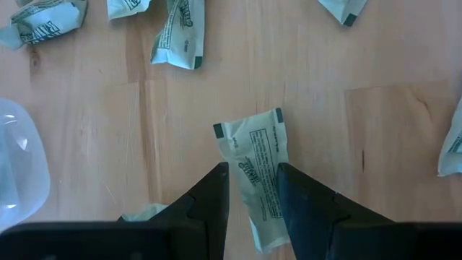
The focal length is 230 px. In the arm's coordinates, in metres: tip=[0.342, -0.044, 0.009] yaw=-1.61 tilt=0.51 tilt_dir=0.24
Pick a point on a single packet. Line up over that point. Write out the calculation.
Single packet: pixel (257, 147)
Spot straight below the gripper: (255, 172)
Gap right in the image ≈ 0.002 m
Gap up in the image ≈ 0.011 m
Image right, in the arm's axes = (cos(yaw), sin(yaw)) = (cos(-1.61), sin(-1.61)) = (-0.039, -0.999)
Image up, in the arm's axes = (-sin(yaw), cos(yaw)) = (0.999, -0.039)
Move = gap right × image right + gap up × image up = 0.002 × (-0.039, -0.999) + 0.011 × (0.999, -0.039) = (0.011, -0.002) m
New position = tip + move = (0.342, -0.044) + (0.011, -0.002) = (0.353, -0.046) m
Distance to move = √(0.011² + (-0.002)²) = 0.011 m
Lined up already (within 0.02 m)? 0.011 < 0.02, so yes
